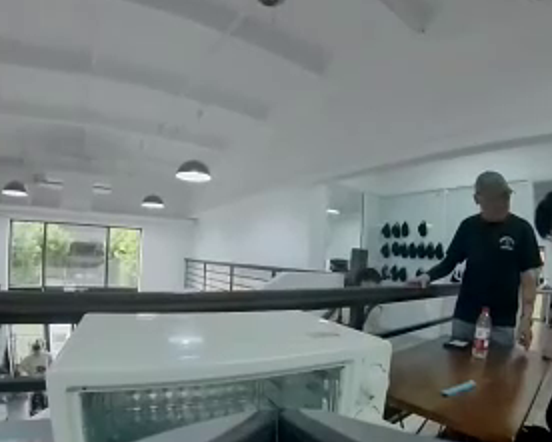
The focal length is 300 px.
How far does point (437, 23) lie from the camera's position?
2.501m

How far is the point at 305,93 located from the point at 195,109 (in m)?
1.710

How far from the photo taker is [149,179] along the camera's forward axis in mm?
6116

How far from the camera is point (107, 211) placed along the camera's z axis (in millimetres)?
5735

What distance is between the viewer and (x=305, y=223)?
426.5 centimetres

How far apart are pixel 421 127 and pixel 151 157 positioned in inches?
197.89

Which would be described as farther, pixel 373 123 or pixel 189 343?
pixel 373 123

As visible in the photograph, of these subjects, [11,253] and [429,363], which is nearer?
[429,363]

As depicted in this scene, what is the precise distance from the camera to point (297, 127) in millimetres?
4376

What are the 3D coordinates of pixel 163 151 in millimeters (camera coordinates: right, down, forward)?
(-2195, -1400, 5666)

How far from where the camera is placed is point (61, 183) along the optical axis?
5260 mm

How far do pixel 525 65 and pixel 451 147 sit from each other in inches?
37.33

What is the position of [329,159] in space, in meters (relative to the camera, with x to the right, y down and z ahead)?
(0.665, -0.786, 3.762)

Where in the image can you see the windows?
(73, 253)

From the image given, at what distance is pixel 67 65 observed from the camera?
326.7 cm

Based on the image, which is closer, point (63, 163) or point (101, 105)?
point (101, 105)

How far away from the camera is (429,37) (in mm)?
2626

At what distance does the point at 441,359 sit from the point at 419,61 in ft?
9.509
